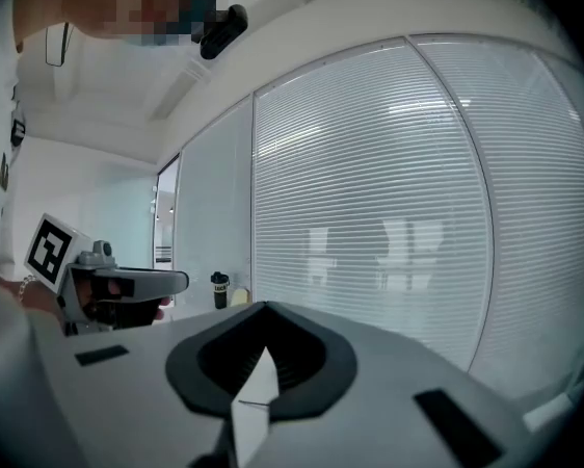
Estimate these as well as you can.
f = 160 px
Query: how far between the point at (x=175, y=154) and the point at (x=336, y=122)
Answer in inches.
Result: Straight-line distance, the point at (x=175, y=154) to the point at (x=336, y=122): 73.0 in.
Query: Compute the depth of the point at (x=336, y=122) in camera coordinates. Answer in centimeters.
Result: The camera is separated from the point at (x=336, y=122) by 64.9 cm.
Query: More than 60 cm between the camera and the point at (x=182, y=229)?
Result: yes
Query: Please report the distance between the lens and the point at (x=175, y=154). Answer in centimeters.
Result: From the lens, the point at (x=175, y=154) is about 145.6 cm away.
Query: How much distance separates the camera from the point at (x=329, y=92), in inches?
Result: Measured from the camera, the point at (x=329, y=92) is 25.8 in away.
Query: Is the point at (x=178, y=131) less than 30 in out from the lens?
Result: no
